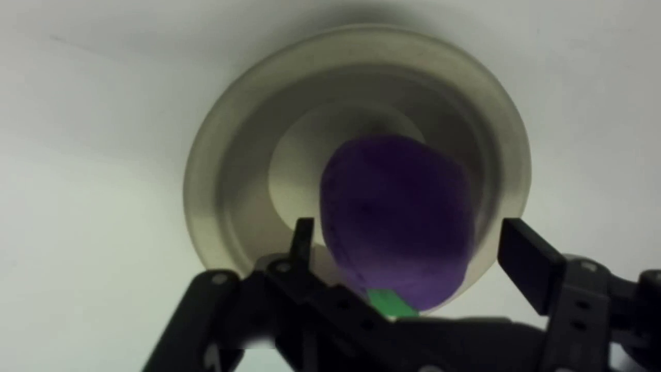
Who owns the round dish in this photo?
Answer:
The photo cannot show that.
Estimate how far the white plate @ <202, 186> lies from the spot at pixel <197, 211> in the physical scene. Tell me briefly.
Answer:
Somewhere around 1.2 centimetres.
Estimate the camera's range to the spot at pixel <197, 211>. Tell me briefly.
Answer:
Around 16.6 centimetres.
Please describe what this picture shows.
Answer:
A soft-looking purple object with a green part at one end rests in a round, pale dish on a white surface, with a black gripper at the lower edge of the view.
